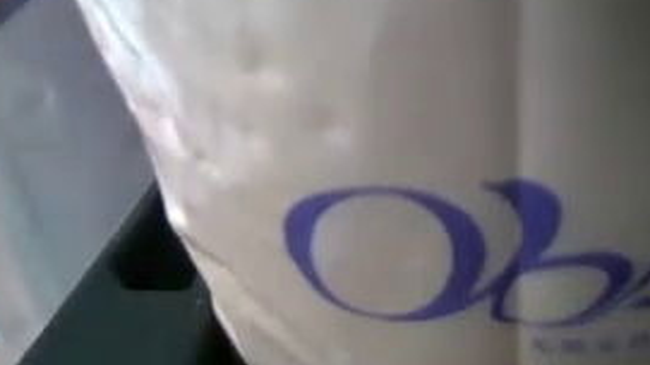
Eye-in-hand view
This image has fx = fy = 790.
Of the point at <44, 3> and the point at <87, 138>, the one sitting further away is the point at <87, 138>.
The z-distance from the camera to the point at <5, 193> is one hundred forty-nine millimetres.
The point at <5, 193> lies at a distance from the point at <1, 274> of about twenty-one millimetres.
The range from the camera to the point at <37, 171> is one hundred forty-eight millimetres.
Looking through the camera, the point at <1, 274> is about one hundred sixty-two millimetres away.
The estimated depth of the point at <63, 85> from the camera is one hundred forty millimetres.
